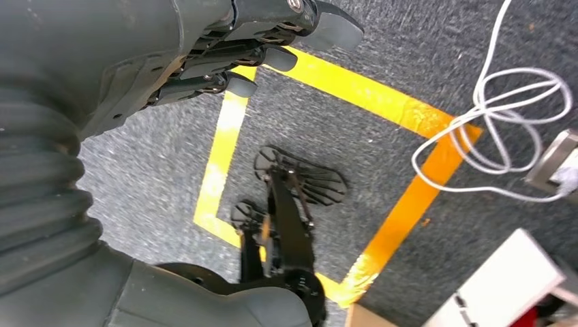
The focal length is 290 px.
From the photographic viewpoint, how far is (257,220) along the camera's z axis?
500 mm

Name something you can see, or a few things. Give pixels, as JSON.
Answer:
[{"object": "loose white cord", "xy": [490, 129]}]
